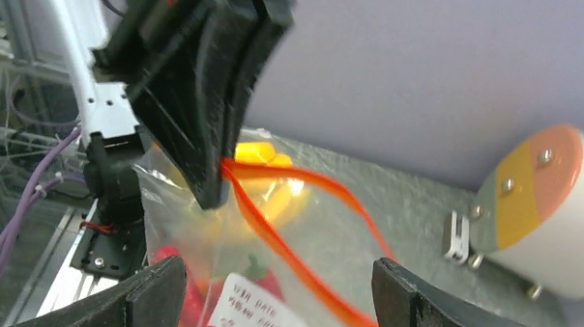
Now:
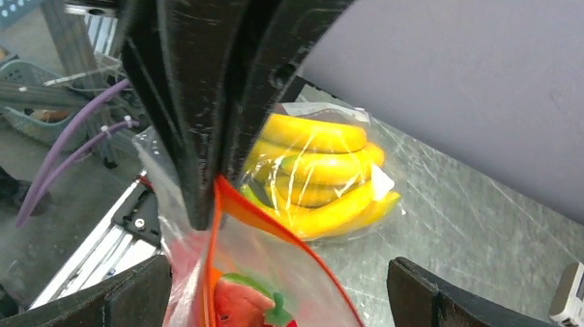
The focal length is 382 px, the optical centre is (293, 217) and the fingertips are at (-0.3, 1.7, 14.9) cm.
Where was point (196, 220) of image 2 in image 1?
[212, 194]
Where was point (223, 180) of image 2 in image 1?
[228, 161]
